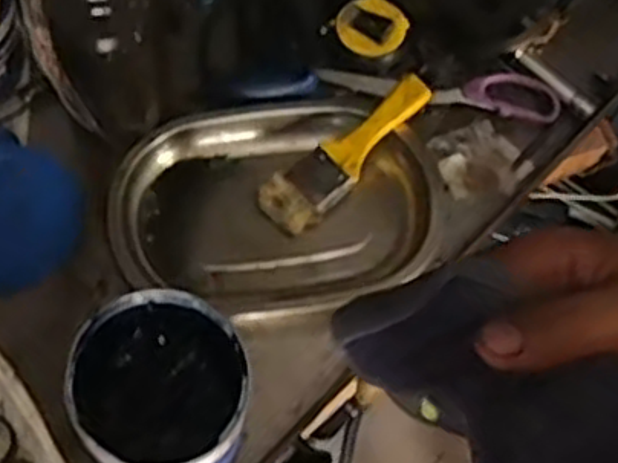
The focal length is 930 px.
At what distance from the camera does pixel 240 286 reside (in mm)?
639

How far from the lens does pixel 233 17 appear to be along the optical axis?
0.732 metres

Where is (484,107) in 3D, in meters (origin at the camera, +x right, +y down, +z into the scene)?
(0.129, -0.092, 0.700)

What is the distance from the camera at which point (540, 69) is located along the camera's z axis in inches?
28.16

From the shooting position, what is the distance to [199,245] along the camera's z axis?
644 mm

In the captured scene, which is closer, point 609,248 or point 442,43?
point 609,248

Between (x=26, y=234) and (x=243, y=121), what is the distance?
173 mm

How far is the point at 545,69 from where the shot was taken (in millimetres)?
714

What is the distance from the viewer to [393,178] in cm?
66.4

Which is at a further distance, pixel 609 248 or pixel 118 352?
pixel 118 352

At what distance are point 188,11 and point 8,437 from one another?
1.166 ft

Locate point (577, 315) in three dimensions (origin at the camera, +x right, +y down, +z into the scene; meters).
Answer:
(0.095, 0.029, 0.341)

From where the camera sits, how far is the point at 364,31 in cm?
70.1

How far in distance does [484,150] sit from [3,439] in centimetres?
38.5

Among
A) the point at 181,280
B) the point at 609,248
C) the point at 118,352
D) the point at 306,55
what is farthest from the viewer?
the point at 306,55

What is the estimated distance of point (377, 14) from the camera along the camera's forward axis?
0.707 m

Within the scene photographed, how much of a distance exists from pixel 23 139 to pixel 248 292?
0.637 feet

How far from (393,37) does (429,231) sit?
0.166 m

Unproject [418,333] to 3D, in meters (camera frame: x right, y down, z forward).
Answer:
(0.039, 0.037, 0.342)

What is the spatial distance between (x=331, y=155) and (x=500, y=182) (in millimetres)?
131

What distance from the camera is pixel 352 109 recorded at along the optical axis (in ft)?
2.203

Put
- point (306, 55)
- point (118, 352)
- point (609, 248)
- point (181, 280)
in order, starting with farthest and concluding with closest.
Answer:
point (306, 55)
point (181, 280)
point (118, 352)
point (609, 248)
